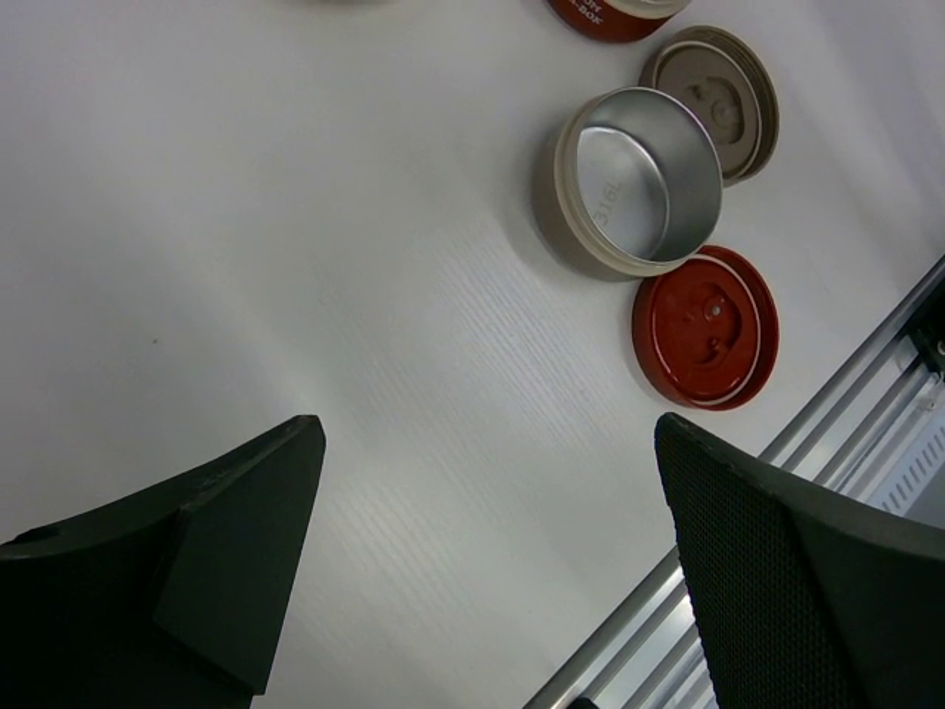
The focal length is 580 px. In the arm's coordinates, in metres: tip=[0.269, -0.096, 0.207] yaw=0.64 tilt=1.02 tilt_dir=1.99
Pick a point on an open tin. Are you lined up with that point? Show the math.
Open tin: pixel (638, 177)
Going straight down, the gripper lands at: (374, 425)
Error right in the picture ≈ 0.177 m
Error up in the picture ≈ 0.170 m
Picture right, in the arm's axes = (cos(yaw), sin(yaw)) = (cos(0.64), sin(0.64)) = (0.802, 0.597)
Picture up, in the arm's axes = (-sin(yaw), cos(yaw)) = (-0.597, 0.802)
Move = error right × picture right + error up × picture up = 0.177 × (0.802, 0.597) + 0.170 × (-0.597, 0.802) = (0.040, 0.242) m
Target = tip + move = (0.269, -0.096) + (0.040, 0.242) = (0.309, 0.146) m
Distance to move = √(0.040² + 0.242²) = 0.245 m
Lined up (within 0.02 m)? 0.245 ≥ 0.02, so no
